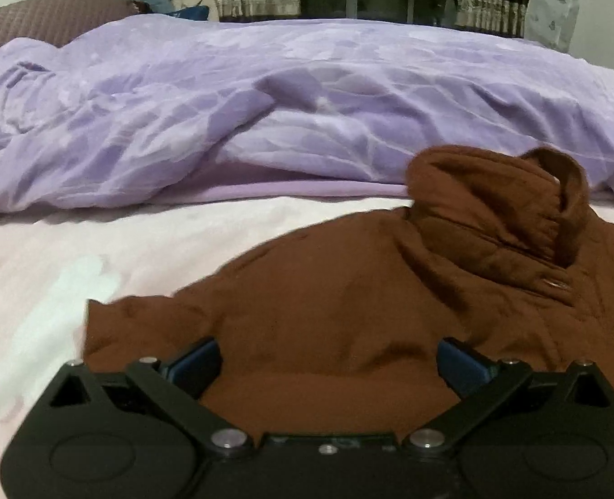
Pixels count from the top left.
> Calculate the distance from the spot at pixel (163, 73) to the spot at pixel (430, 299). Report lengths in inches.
18.6in
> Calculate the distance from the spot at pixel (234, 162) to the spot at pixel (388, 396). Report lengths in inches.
8.3in
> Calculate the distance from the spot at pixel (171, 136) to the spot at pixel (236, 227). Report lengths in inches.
4.2in
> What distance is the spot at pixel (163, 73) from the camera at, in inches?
16.3in
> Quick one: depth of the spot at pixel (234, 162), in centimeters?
26.0cm
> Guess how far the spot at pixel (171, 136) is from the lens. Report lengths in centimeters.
25.8cm
